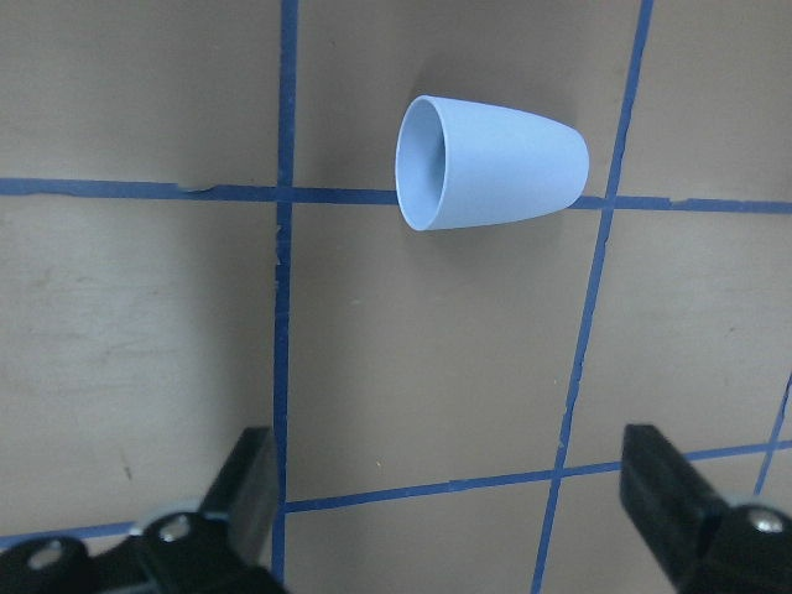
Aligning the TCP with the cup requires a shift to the right.
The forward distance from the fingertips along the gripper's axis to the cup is 18.4 centimetres.
